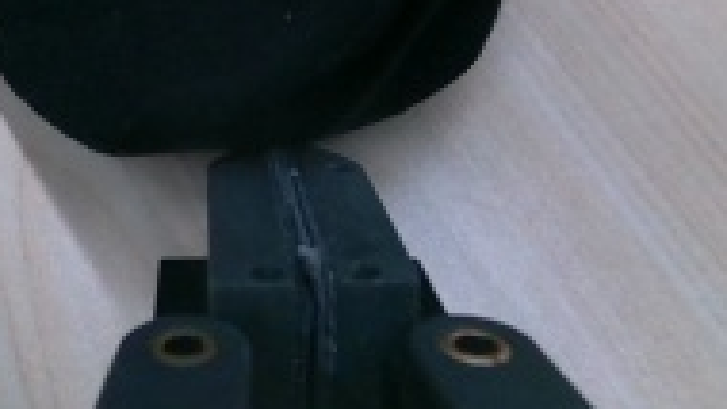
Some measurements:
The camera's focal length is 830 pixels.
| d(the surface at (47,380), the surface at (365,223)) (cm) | 5.1 |
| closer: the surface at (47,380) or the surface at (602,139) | surface at (47,380) |
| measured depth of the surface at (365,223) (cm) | 8.6 |
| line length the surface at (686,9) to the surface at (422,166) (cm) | 5.2 |
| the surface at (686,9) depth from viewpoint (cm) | 14.3 |
